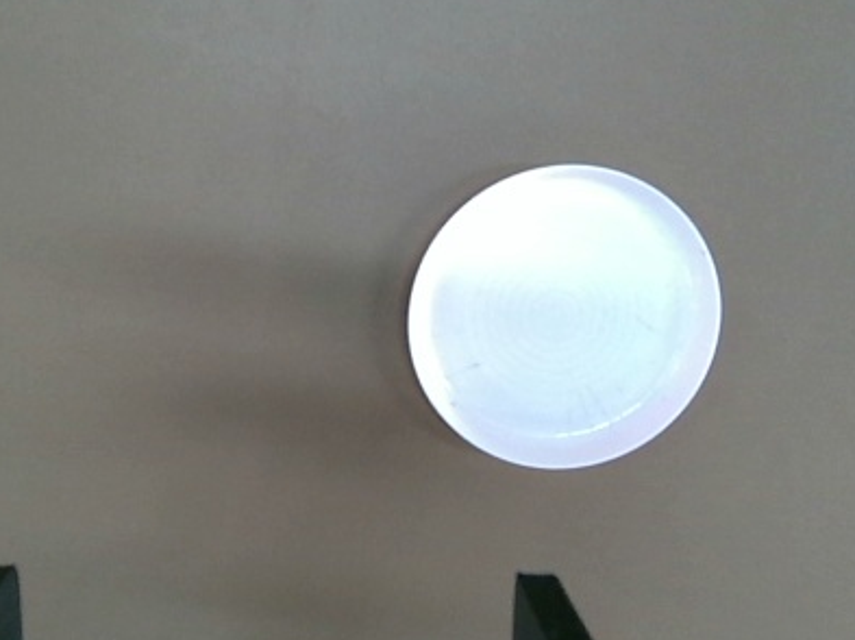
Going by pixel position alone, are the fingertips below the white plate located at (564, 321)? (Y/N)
Y

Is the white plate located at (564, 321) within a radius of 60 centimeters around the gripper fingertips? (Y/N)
Y

